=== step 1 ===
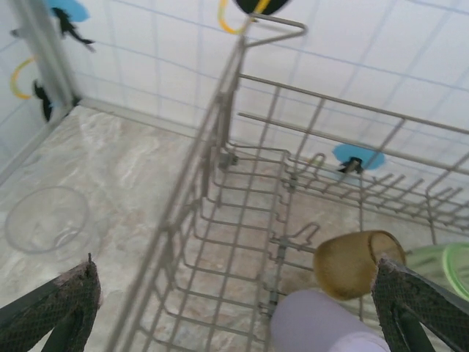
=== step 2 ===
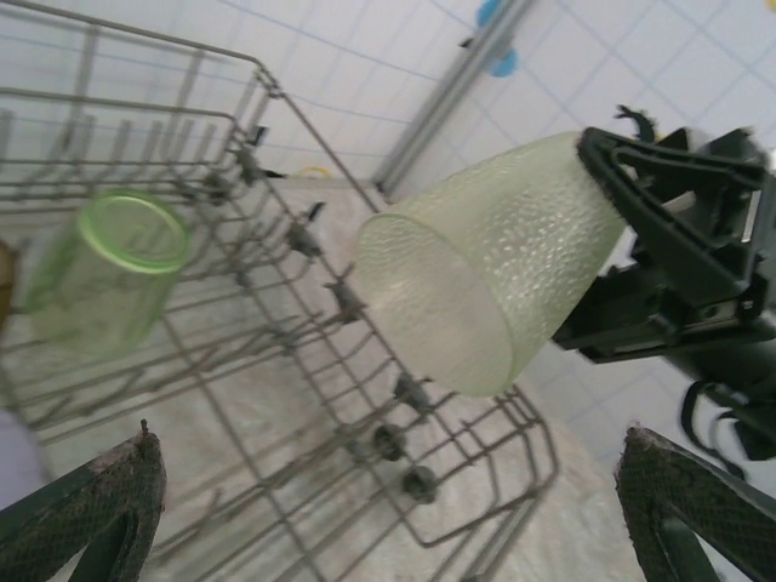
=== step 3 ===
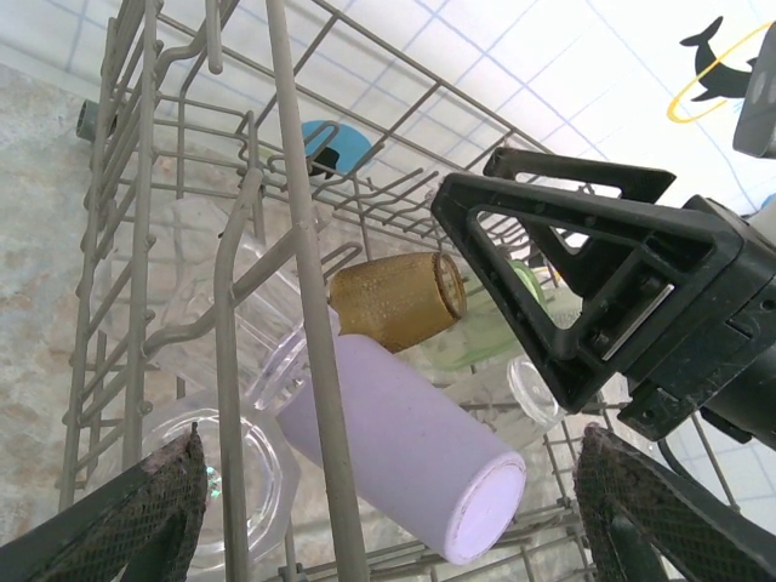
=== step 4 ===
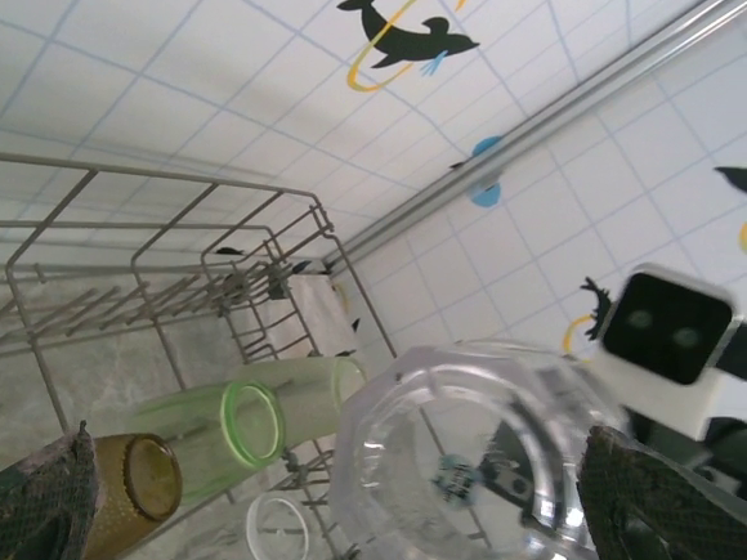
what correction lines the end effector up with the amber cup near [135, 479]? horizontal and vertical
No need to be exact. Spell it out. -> Four inches left, then six inches down.
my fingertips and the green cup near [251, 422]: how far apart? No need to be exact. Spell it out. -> Eleven inches.
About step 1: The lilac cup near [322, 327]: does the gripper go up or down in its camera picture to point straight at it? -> Down.
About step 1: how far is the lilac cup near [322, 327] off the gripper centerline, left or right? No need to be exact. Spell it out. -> Three inches right.
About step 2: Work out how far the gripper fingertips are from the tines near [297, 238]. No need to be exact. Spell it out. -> Fifteen inches.
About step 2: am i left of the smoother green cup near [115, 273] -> No.
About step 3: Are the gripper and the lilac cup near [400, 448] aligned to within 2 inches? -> No.
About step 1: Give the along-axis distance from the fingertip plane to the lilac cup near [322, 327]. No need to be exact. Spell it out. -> Three inches.
